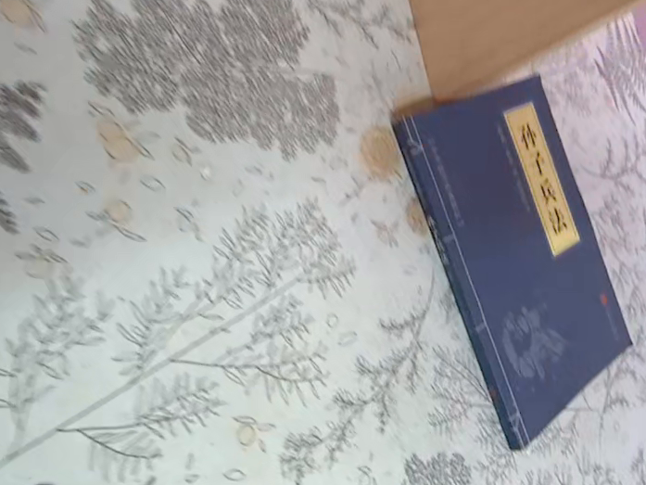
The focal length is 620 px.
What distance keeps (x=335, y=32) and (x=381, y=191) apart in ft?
0.282

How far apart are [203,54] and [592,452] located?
325 mm

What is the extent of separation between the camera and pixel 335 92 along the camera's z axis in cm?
32.6

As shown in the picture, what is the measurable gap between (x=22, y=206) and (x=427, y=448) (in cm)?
21.1

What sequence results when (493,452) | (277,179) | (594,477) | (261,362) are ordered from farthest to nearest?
(594,477) > (493,452) > (277,179) > (261,362)

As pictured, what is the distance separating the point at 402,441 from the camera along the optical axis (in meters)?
0.310

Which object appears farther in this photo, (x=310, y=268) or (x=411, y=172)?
(x=411, y=172)

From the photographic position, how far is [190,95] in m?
0.276

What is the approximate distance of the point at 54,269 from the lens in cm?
23.2

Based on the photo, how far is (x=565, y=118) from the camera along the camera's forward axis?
468 millimetres

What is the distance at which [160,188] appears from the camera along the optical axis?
0.855ft

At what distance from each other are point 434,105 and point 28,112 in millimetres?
226

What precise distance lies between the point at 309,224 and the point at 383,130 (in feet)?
0.250

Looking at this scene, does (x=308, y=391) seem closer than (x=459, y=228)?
Yes

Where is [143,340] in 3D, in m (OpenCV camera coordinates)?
(-0.066, 0.033, 0.247)

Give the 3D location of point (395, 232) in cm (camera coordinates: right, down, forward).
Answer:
(3.9, -0.6, 33.1)

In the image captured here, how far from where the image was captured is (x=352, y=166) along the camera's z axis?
0.323m

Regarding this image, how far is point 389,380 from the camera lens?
313mm

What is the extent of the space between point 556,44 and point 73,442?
0.896ft

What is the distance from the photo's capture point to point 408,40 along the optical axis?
0.370 m

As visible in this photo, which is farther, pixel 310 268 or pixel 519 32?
pixel 519 32

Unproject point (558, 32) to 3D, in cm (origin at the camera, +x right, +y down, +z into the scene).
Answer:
(12.3, -10.2, 30.6)

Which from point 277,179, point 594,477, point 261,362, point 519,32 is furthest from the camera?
point 594,477
